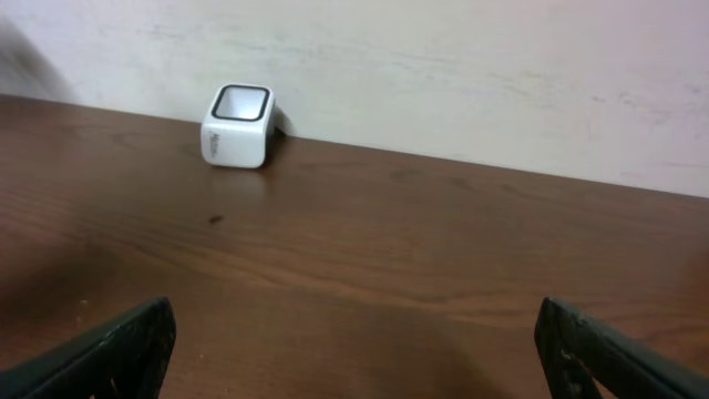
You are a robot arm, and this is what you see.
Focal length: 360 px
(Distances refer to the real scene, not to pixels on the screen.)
Q: Please determine how far apart the point at (120, 191) and the point at (479, 310) are. Use a full sentence.
A: From the point at (120, 191) to the point at (479, 310) it is 42.2 cm.
Q: How far away does the point at (479, 310) sit from the point where this was shot? Use a full sentence.
A: As far as I can tell, the point at (479, 310) is 32.2 cm from the camera.
Q: In the actual world, the point at (442, 327) is how far from the point at (519, 99)? Reply in plain English.
A: Straight-line distance, the point at (442, 327) to the point at (519, 99): 39.0 cm.
Q: depth check: the point at (120, 191) vs the point at (28, 261), which is farther
Use a full sentence.
A: Seen from the camera, of the point at (120, 191) and the point at (28, 261) the further one is the point at (120, 191).
Q: How far is it from the point at (449, 188) over to the point at (28, 261)? Use a full sentence.
A: The direct distance between the point at (449, 188) and the point at (28, 261) works out to 47.8 cm.
Q: From the camera's viewpoint, is the point at (442, 327) closer in than the point at (244, 190)? True or false?
A: True
Q: What depth would a depth sensor at the camera report for the point at (519, 99)? Use a full sentence.
A: The distance between the lens and the point at (519, 99) is 53.8 cm.
Q: What's the depth to the point at (449, 188)? Use a full sentence.
A: From the lens, the point at (449, 188) is about 51.5 cm away.
